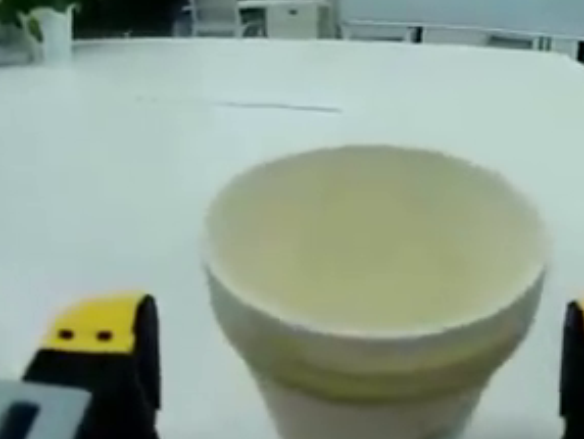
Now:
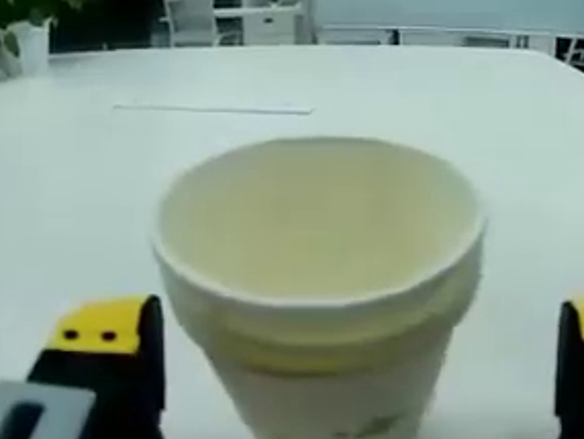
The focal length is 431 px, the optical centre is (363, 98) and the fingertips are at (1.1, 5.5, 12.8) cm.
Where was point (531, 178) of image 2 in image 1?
[558, 186]
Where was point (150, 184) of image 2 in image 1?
[177, 183]
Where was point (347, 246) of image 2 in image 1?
[397, 262]
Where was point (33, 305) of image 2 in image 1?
[44, 301]
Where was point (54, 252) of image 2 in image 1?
[72, 246]
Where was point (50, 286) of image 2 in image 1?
[66, 282]
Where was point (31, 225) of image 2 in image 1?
[50, 217]
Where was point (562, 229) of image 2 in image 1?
out of view
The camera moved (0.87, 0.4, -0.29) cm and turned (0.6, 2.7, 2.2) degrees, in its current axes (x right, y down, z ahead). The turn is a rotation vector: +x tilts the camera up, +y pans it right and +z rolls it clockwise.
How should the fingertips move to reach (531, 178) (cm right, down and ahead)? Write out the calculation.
In image 1: (558, 186)
Lens distortion: too large to triangulate
Depth ≈ 31.8 cm
Right of the camera ≈ 13.3 cm
Down from the camera ≈ 6.3 cm
Offset = (right, down, depth) - fingertips = (13.3, 6.3, 31.8) - (1.1, 5.5, 12.8) = (12.2, 0.8, 19.0) cm
Is that point where the fingertips would close? no
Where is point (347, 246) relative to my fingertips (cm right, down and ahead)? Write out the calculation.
In image 1: (397, 262)
Lens distortion: small
Corrected for the turn = (397, 262) rotated by (-0.6, -2.7, -2.2) degrees = (383, 266)
Parallax in x = 383 - 347 = 36 px
Pixels from centre = 383 - 363 = 20 px
Depth = (focal length · move right - pixels from centre · move ahead) / parallax = (431 · 0.87 - 20 · (-0.29)) / 36 = (374.97 - (-5.8)) / 36 = 380.77 / 36 = 10.6 cm
Right of the camera ≈ -0.4 cm
Down from the camera ≈ 3.8 cm
Offset = (right, down, depth) - fingertips = (-0.4, 3.8, 10.6) - (1.1, 5.5, 12.8) = (-1.5, -1.7, -2.2) cm
Is that point where the fingertips would close? maybe
